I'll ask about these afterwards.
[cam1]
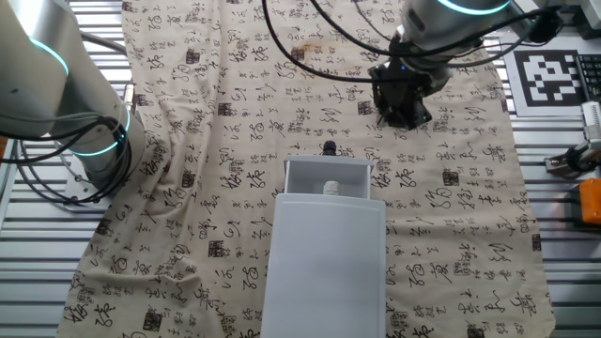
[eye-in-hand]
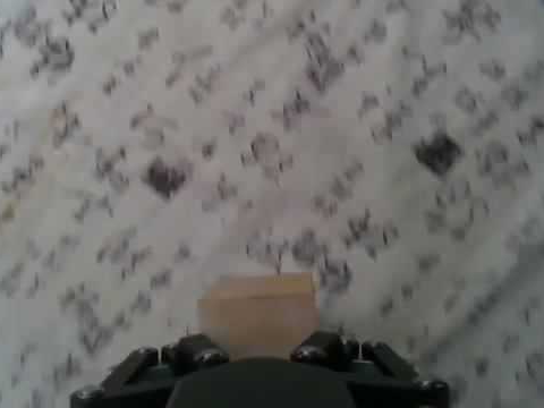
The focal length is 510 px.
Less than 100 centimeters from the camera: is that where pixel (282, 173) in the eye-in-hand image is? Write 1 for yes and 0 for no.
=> 1
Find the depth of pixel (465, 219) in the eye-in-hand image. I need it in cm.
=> 43.0 centimeters
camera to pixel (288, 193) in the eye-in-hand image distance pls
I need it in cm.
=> 43.6 centimeters
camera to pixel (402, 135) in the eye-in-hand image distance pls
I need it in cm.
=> 42.7 centimeters
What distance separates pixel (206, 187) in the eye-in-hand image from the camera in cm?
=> 43.9 centimeters
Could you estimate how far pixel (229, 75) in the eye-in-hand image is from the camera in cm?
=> 43.0 centimeters
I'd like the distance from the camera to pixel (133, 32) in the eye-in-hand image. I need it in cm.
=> 43.1 centimeters
